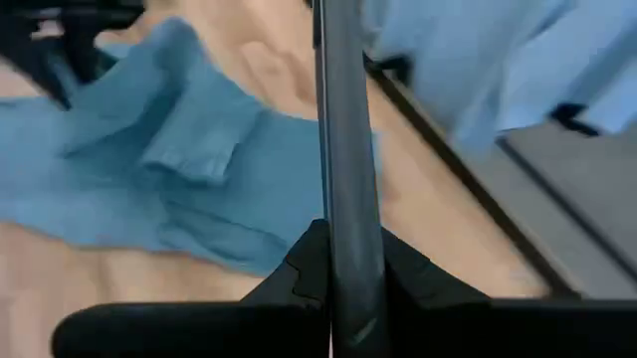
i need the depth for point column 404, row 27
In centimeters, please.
It's about 55.2 cm away.
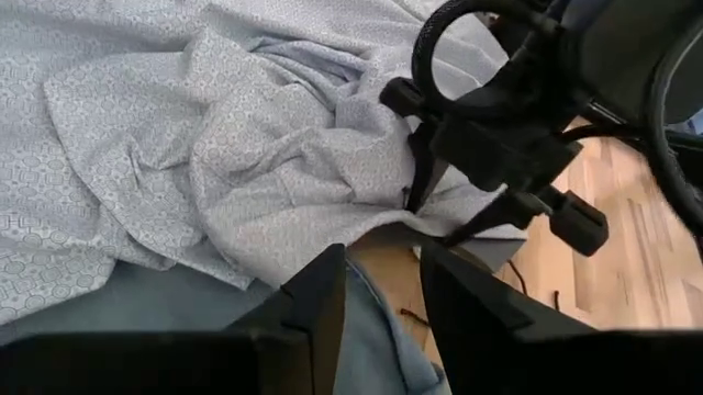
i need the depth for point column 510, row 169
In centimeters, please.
It's about 19.4 cm away.
